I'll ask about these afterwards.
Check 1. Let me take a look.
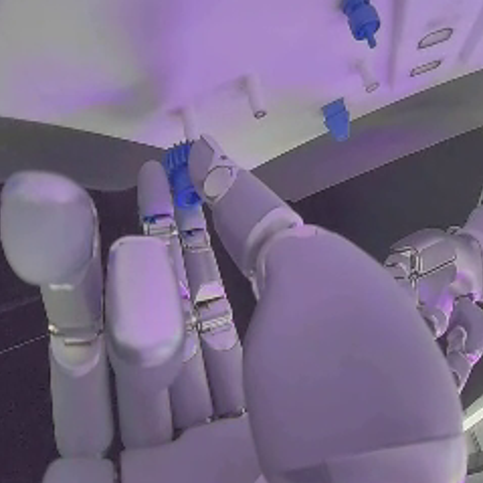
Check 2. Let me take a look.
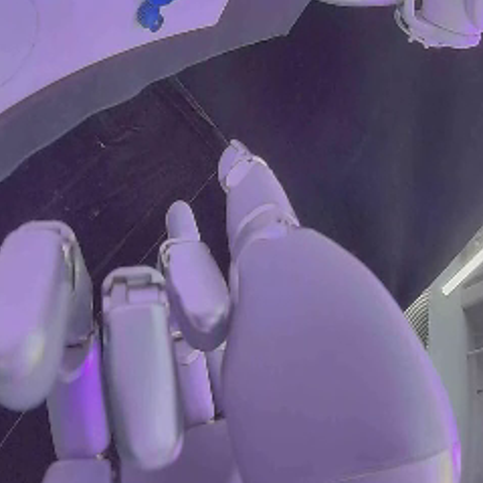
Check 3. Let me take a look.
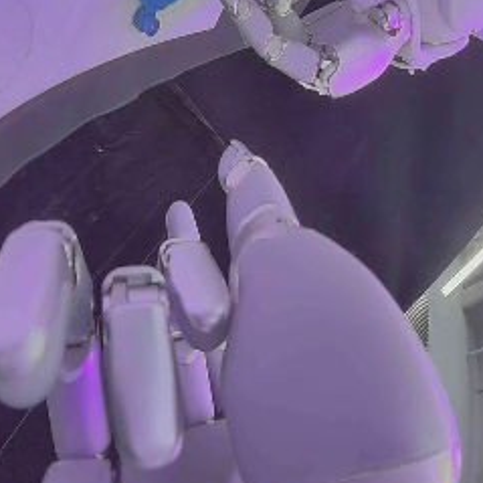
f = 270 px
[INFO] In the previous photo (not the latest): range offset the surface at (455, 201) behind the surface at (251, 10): 52.5 cm.
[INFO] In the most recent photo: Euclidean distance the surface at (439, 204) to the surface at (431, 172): 13.4 cm.
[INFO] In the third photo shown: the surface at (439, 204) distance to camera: 97.5 cm.
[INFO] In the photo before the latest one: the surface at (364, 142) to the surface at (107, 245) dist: 93.0 cm.
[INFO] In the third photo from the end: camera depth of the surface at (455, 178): 55.4 cm.
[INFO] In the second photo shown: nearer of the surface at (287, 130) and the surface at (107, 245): The surface at (107, 245).
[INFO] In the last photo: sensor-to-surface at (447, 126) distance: 83.7 cm.
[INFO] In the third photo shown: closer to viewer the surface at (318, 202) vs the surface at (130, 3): The surface at (130, 3).
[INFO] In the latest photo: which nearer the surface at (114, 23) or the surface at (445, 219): The surface at (114, 23).
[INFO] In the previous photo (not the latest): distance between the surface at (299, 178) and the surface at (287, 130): 16.8 cm.
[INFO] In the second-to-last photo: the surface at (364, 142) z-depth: 94.9 cm.
